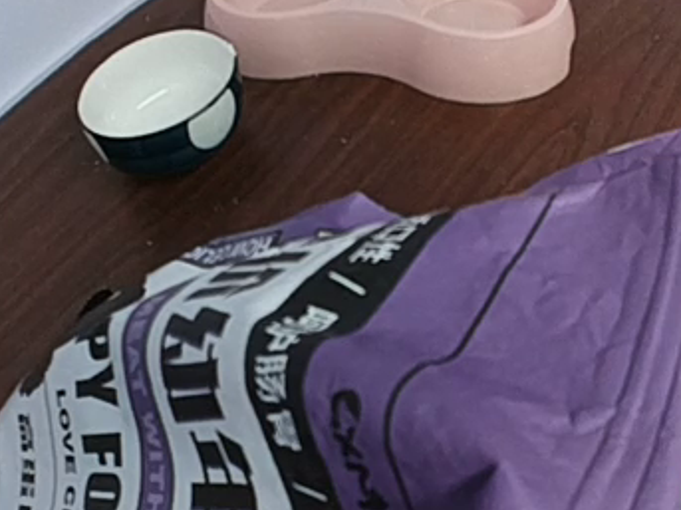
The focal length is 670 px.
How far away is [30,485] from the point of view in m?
0.19

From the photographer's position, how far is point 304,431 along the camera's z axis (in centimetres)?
11.1

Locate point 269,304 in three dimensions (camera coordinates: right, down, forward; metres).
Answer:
(-0.014, 0.010, 0.131)

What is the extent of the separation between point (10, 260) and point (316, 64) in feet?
0.88

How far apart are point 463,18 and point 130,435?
45.7 centimetres

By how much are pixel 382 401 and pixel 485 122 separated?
393 mm

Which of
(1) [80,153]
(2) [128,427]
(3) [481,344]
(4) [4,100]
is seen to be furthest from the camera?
(4) [4,100]

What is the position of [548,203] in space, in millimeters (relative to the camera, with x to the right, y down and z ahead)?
(46, -12, 144)

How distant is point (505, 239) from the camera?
0.439 feet

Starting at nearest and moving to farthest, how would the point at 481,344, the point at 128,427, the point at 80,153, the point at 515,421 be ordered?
the point at 515,421 < the point at 481,344 < the point at 128,427 < the point at 80,153

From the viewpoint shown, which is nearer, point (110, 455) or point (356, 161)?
point (110, 455)

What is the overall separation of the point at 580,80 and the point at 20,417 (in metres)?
0.44

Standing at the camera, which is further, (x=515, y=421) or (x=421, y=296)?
(x=421, y=296)

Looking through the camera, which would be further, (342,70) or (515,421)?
(342,70)

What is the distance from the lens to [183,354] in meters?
0.14

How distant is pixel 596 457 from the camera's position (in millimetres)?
80

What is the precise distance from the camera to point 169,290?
165mm

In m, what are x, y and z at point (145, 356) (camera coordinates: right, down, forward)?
(-0.046, 0.023, 0.153)

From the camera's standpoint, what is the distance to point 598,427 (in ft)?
0.28

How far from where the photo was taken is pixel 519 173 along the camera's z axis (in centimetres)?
42.7

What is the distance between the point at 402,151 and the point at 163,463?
0.34 meters

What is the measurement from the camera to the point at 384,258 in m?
0.14
